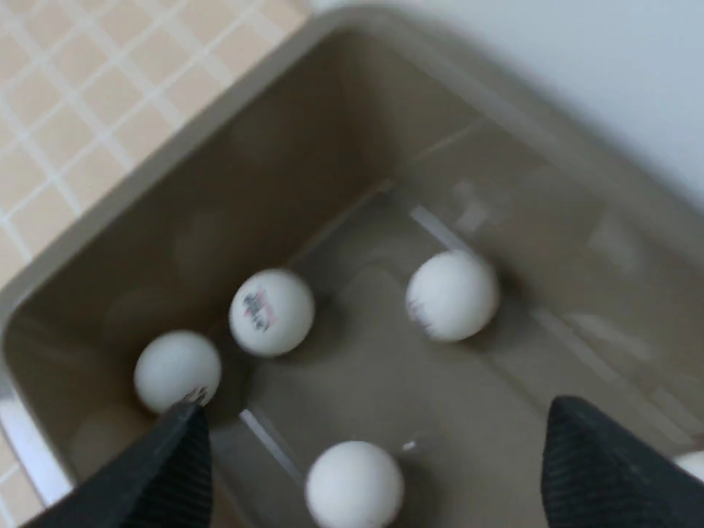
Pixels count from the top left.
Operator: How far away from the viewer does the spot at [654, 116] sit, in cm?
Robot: 20.9
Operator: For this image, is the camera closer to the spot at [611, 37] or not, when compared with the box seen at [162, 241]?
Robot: yes
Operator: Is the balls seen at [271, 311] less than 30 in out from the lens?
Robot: yes
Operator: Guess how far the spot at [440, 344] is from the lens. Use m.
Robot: 0.334
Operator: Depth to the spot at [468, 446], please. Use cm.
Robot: 30.9
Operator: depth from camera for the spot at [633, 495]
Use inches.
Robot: 3.3
